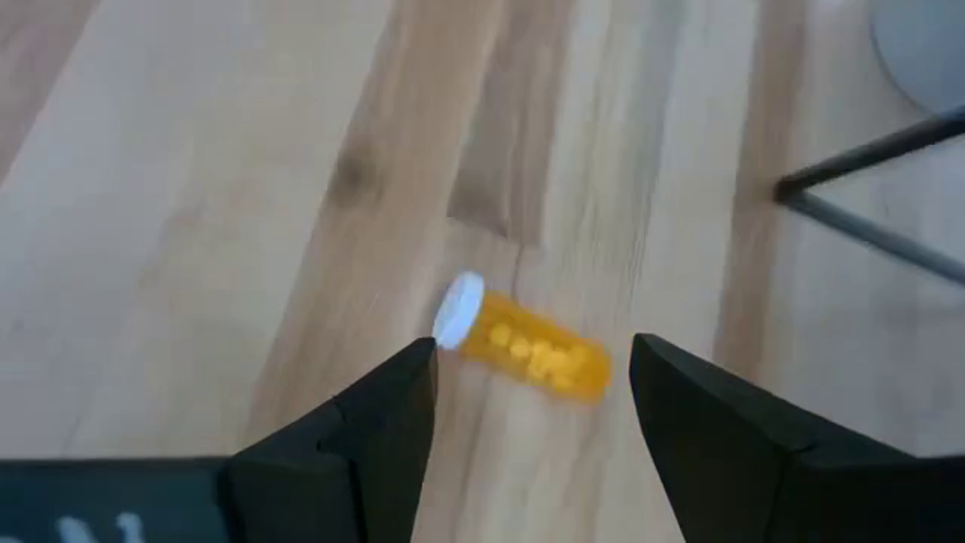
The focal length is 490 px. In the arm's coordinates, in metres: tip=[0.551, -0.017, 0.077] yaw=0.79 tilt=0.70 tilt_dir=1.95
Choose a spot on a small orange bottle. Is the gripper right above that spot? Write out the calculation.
Small orange bottle: pixel (525, 340)
Spot straight below the gripper: (452, 376)
Offset right in the image ≈ 0.027 m
Offset up in the image ≈ 0.014 m
Image right, in the arm's axes = (cos(yaw), sin(yaw)) = (cos(0.79), sin(0.79)) = (0.704, 0.710)
Image up, in the arm's axes = (-sin(yaw), cos(yaw)) = (-0.710, 0.704)
Move = offset right · image right + offset up · image up = 0.027 · (0.704, 0.710) + 0.014 · (-0.710, 0.704) = (0.009, 0.029) m
Target = tip + move = (0.551, -0.017) + (0.009, 0.029) = (0.560, 0.012) m
Length of the move = √(0.009² + 0.029²) = 0.030 m
Lined up (within 0.02 m)? 0.030 ≥ 0.02, so no
